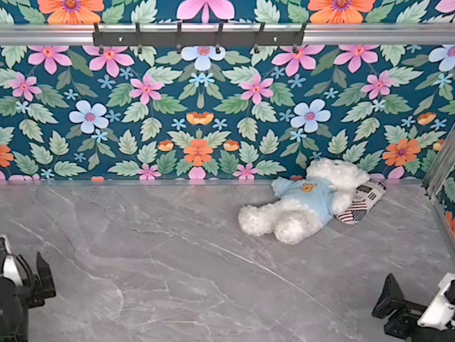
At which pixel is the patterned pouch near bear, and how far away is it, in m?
(366, 194), 1.159 m
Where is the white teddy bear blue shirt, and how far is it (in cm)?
(297, 208), 108.4 cm
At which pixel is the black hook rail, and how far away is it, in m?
(106, 36), 0.934 m
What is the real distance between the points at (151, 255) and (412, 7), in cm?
70.5
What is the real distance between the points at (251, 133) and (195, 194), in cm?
19.8
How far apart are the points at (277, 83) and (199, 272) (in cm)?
43.6
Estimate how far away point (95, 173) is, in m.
1.244
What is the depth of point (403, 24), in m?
0.949
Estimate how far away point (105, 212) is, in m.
1.168
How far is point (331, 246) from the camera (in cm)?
110.2
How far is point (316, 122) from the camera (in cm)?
113.7
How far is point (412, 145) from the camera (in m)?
1.182
